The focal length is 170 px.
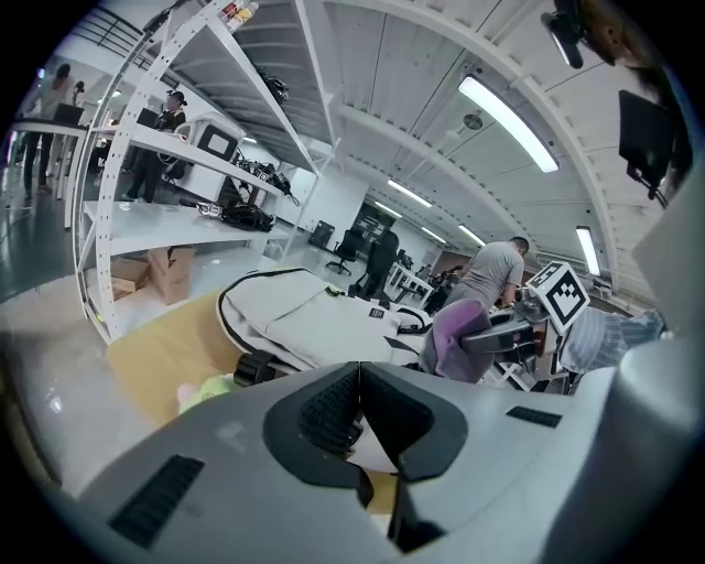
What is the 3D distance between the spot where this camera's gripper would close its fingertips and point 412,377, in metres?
0.04

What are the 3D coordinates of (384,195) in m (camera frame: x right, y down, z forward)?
(0.900, -2.694, 4.823)

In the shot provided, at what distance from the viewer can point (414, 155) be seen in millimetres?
2666

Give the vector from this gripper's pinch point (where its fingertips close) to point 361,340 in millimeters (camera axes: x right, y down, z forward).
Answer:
(1, 39, 142)

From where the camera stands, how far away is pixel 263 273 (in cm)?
34.9

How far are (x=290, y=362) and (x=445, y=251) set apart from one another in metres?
5.69

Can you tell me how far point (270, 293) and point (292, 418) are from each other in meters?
0.28

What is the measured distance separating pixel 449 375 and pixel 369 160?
4.84 meters

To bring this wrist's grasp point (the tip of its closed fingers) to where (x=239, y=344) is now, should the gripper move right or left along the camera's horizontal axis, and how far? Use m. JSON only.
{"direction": "left", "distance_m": 0.165}

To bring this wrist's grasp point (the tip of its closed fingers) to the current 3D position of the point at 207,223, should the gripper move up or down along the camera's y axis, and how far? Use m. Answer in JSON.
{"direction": "up", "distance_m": 0.438}

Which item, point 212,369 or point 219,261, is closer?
point 212,369

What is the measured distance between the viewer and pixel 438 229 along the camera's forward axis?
4862 mm

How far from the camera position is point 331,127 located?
134.0 centimetres

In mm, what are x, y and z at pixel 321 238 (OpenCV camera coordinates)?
(-1150, -1430, 5333)

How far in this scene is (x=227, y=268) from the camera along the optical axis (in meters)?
1.39

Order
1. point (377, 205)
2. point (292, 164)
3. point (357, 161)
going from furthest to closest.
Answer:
1. point (377, 205)
2. point (357, 161)
3. point (292, 164)

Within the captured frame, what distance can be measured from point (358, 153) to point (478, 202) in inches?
120.99

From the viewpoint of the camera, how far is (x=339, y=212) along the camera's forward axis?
16.857 feet

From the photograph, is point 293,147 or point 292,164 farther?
point 292,164

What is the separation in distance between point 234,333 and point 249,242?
2.41 meters

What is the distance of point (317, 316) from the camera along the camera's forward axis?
27.8 cm

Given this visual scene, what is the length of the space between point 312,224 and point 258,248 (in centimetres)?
336.2

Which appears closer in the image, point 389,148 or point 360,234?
point 389,148

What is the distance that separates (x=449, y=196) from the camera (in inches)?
134.48

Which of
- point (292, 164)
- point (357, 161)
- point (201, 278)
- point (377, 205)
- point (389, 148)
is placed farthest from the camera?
point (377, 205)

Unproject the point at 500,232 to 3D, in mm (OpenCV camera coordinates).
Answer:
(3687, -1250, 3387)

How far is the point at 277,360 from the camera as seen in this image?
18.2cm
